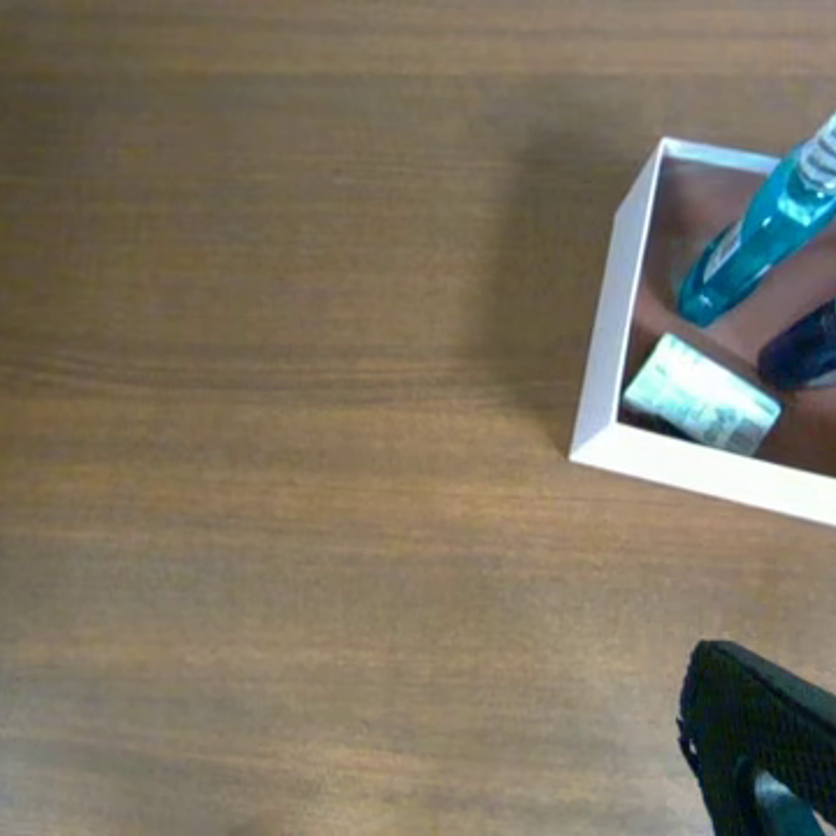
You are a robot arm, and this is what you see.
TCP to the blue bottle @ [800, 200] along tool axis = 338 mm
L/R of the blue bottle @ [800, 200] w.r.t. gripper = right
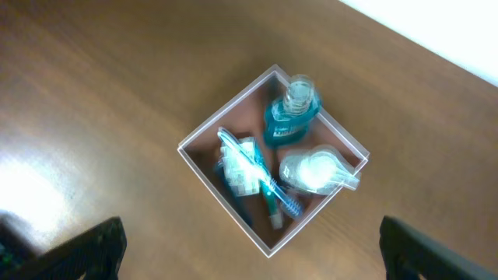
TCP to the translucent teal plastic bottle @ [292, 110] along tool axis = 218 mm
L/R of the translucent teal plastic bottle @ [292, 110] w.r.t. gripper = right
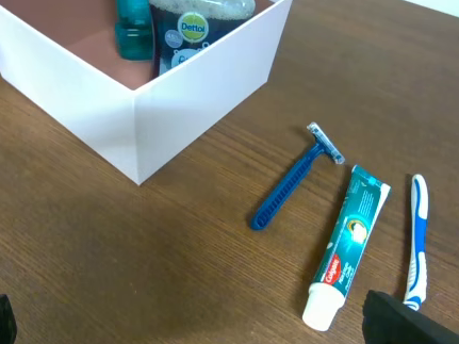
TCP to the translucent teal plastic bottle @ [134, 25] along tool axis = 311 mm
L/R of the razor @ [324, 147] w.r.t. gripper = right
